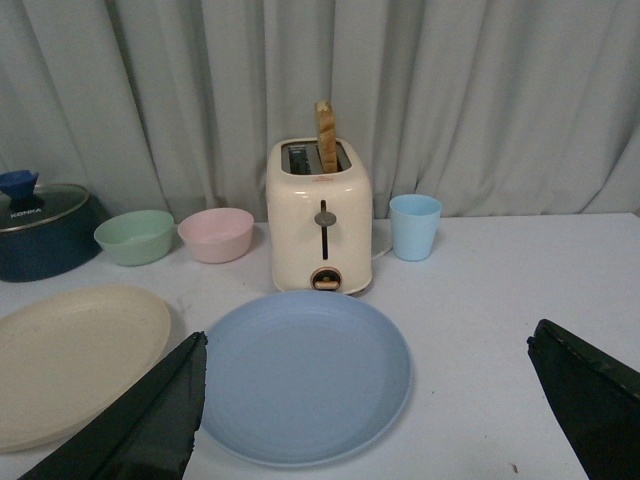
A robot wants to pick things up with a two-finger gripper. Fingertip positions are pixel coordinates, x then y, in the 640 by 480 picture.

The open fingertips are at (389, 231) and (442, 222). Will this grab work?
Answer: Yes

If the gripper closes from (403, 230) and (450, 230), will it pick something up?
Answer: No

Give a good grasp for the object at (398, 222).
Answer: [[387, 229], [443, 232]]

